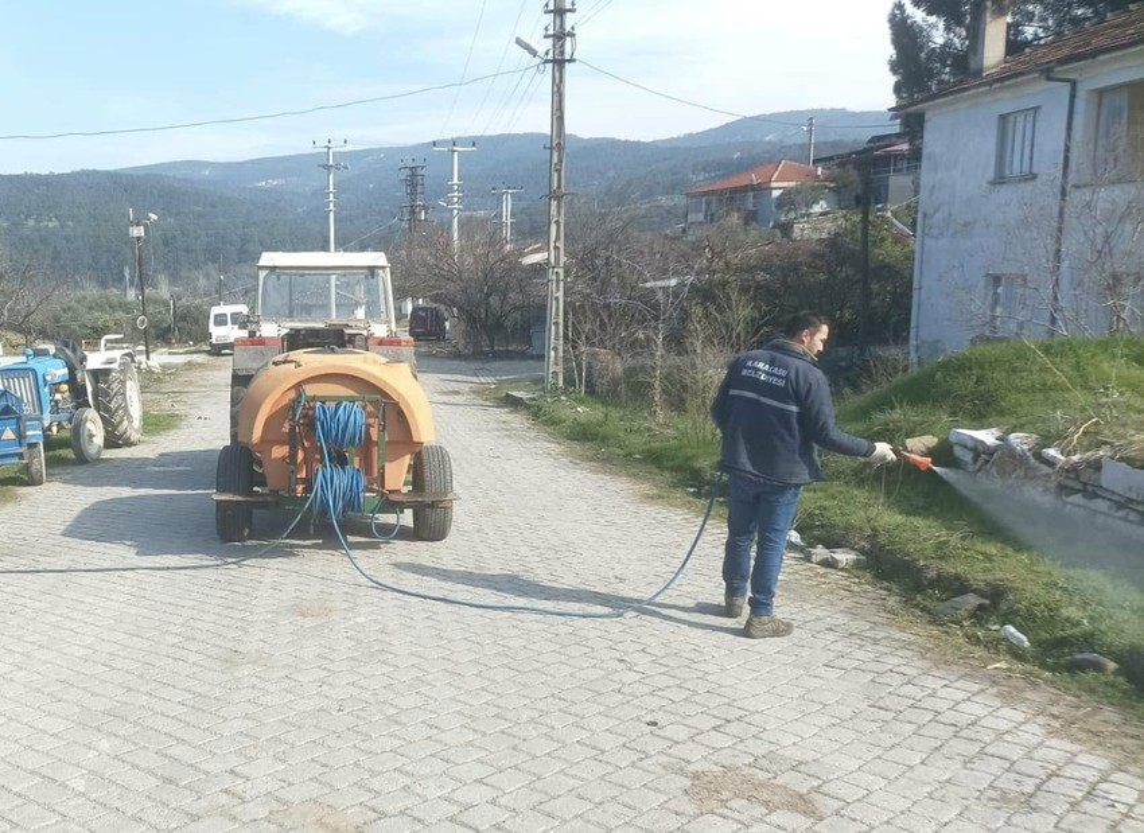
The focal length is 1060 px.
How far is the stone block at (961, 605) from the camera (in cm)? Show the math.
Edges: (935, 615), (987, 599)
Real span ≈ 33.2 cm
Span in pixels = sqrt((987 - 935)^2 + (615 - 599)^2) = 54 px
Depth = focal length * real span / span in pixels = 1060 * 33.2 / 54 = 651.7 cm
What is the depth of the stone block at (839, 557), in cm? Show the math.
Edges: (820, 559), (865, 559)
Real span ≈ 33.5 cm
Span in pixels = 865 - 820 = 45 px
Depth = focal length * real span / span in pixels = 1060 * 33.5 / 45 = 789.1 cm
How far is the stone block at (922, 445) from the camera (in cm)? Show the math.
Edges: (905, 439), (936, 446)
Real span ≈ 28.7 cm
Span in pixels = sqrt((936 - 905)^2 + (446 - 439)^2) = 32 px
Depth = focal length * real span / span in pixels = 1060 * 28.7 / 32 = 950.7 cm
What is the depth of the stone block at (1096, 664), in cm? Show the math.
Edges: (1068, 660), (1118, 665)
Real span ≈ 26.1 cm
Span in pixels = sqrt((1118 - 1068)^2 + (665 - 660)^2) = 50 px
Depth = focal length * real span / span in pixels = 1060 * 26.1 / 50 = 553.3 cm
